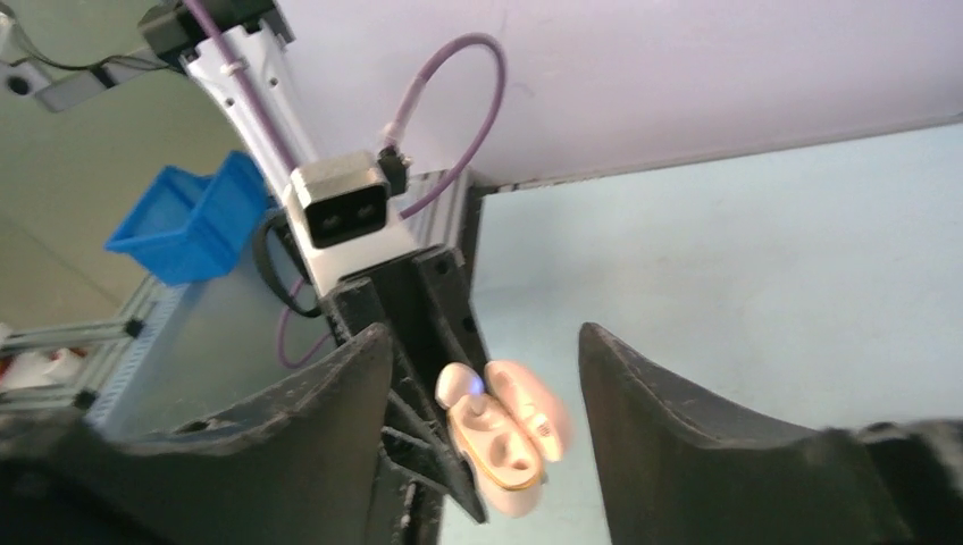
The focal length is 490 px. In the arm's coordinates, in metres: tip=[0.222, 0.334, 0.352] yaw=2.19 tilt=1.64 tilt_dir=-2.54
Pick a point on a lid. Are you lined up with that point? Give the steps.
Lid: pixel (536, 408)
Spot straight below the gripper: (521, 426)
Error right in the image ≈ 0.007 m
Error up in the image ≈ 0.003 m
Image right, in the arm's axes = (cos(yaw), sin(yaw)) = (cos(2.19), sin(2.19)) = (-0.580, 0.814)
Image up, in the arm's axes = (-sin(yaw), cos(yaw)) = (-0.814, -0.580)
Move = error right × image right + error up × image up = 0.007 × (-0.580, 0.814) + 0.003 × (-0.814, -0.580) = (-0.007, 0.004) m
Goal = tip + move = (0.222, 0.334) + (-0.007, 0.004) = (0.215, 0.338) m
Distance to move = √((-0.007)² + 0.004²) = 0.008 m
Lined up (within 0.02 m)? 0.008 < 0.02, so yes
